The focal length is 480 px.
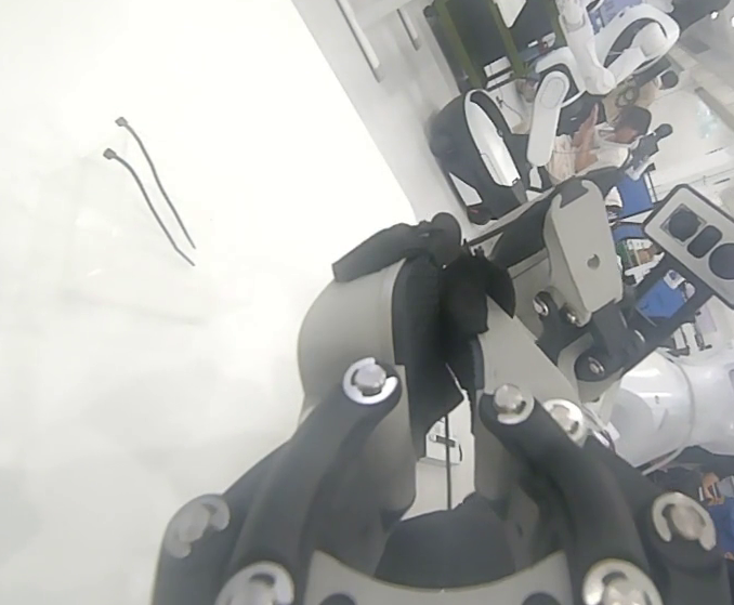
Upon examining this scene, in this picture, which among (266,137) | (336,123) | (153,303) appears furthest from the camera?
(336,123)

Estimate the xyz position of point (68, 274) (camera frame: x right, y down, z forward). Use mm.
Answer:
(-159, -17, 300)

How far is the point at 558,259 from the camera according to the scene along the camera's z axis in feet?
0.500

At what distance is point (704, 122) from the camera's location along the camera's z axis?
510.8cm

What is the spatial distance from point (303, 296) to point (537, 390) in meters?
0.361

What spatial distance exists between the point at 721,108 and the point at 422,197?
5246 millimetres

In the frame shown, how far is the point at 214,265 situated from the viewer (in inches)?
14.89

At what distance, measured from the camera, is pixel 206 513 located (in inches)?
3.19

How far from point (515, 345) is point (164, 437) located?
26.7cm

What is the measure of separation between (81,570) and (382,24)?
256.6cm

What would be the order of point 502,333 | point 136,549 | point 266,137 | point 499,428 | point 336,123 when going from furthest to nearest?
point 336,123 > point 266,137 > point 136,549 > point 502,333 > point 499,428

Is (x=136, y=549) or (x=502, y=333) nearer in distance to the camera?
(x=502, y=333)

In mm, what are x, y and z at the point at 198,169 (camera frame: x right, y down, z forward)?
(-122, -103, 391)

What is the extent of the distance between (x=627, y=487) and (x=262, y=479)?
2.39 inches

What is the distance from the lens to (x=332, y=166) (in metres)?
0.534

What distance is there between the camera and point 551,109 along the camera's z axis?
6.812 feet

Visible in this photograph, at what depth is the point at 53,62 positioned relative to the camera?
1.071 feet

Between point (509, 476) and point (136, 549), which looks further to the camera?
point (136, 549)

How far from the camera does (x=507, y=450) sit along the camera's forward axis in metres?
0.084

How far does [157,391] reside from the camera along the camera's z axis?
32.1 centimetres

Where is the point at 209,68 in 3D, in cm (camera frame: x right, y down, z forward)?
(-12.7, -19.9, 42.8)

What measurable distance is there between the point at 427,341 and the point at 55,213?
26.7 cm

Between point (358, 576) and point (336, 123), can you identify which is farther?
point (336, 123)
